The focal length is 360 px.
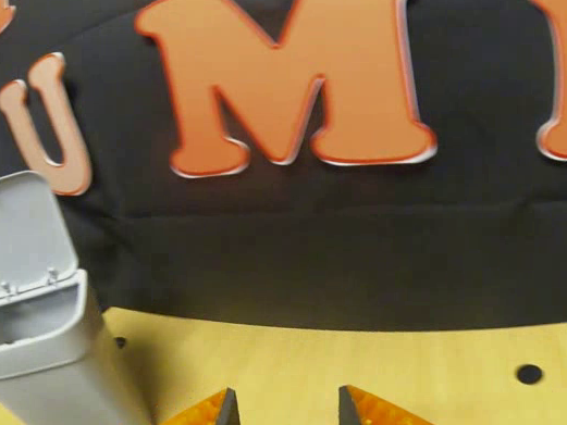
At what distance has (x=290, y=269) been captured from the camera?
57.3 cm

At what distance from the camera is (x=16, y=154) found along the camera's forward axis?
53.6 centimetres

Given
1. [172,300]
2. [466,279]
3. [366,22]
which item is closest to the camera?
[366,22]

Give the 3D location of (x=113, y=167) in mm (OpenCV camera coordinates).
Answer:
(-286, -90, 542)

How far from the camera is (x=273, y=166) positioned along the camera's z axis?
48.1cm

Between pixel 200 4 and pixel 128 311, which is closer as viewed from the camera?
pixel 200 4

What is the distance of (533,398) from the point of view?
0.37m

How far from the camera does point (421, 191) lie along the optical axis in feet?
1.47

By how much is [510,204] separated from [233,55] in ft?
1.43

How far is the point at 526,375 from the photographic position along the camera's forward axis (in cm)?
41.5

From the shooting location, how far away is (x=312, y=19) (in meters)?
0.36

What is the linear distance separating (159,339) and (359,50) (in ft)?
2.36

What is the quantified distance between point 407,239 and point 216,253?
0.32 m

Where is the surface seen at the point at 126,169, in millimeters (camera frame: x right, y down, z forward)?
(-260, -86, 541)

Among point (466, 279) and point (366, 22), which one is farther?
point (466, 279)

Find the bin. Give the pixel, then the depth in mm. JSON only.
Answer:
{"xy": [45, 369], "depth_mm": 318}

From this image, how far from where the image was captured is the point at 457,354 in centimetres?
51.3

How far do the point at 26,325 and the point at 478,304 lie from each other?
81.3cm
